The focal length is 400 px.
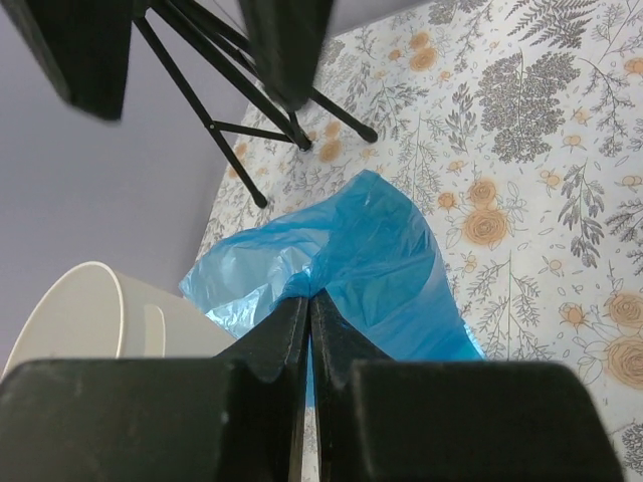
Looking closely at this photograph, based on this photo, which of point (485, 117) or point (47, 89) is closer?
point (485, 117)

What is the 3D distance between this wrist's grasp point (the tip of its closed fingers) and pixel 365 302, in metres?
0.023

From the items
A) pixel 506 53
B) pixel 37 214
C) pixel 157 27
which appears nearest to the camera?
pixel 506 53

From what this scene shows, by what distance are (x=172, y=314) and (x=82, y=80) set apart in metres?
0.279

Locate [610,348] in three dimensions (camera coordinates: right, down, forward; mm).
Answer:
(241, 85, 316)

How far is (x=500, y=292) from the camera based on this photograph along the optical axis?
379 mm

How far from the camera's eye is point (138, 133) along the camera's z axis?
620 mm

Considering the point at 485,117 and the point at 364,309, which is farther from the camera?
the point at 485,117

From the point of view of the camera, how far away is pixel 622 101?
1.250 feet

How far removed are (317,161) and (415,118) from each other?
155mm

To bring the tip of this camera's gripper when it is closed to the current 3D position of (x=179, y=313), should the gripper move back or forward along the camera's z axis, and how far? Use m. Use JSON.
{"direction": "forward", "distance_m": 0.199}

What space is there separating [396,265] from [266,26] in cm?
11.6

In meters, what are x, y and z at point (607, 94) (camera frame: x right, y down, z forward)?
(0.295, -0.151, 0.391)

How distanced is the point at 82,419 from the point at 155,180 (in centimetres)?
66.8

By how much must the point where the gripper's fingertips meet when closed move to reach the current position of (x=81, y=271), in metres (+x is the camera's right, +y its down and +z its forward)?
(-0.214, 0.007, 0.214)

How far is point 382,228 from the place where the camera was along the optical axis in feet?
0.501

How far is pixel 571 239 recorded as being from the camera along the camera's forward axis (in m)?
0.362

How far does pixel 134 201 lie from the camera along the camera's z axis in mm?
614

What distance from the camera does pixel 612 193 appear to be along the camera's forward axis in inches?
14.02

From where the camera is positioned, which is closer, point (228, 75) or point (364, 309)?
point (364, 309)

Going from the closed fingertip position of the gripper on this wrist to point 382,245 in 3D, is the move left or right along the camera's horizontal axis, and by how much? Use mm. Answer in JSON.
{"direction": "right", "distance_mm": 28}

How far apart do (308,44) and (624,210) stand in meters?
0.393

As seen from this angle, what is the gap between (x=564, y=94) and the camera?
41.7cm

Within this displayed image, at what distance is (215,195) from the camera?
73.7 centimetres

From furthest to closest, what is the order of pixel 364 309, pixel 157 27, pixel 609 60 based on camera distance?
pixel 157 27 > pixel 609 60 > pixel 364 309

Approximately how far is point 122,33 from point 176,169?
0.613 m

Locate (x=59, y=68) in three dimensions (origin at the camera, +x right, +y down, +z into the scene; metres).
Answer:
(-0.053, -0.037, 0.081)
